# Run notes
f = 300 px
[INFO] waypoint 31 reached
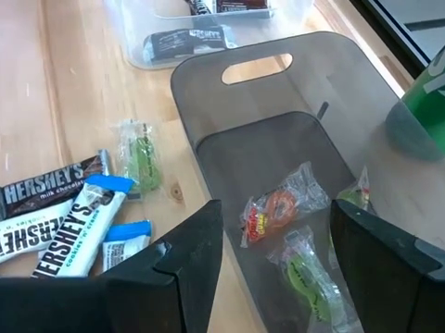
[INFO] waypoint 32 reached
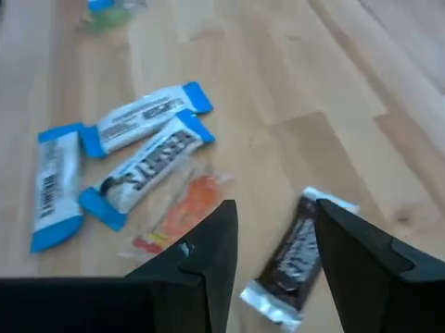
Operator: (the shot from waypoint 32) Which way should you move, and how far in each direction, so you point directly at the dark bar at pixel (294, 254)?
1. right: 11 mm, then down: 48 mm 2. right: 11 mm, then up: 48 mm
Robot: 1
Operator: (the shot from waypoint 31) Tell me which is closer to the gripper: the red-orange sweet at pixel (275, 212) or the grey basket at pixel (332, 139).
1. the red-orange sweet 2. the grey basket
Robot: 1
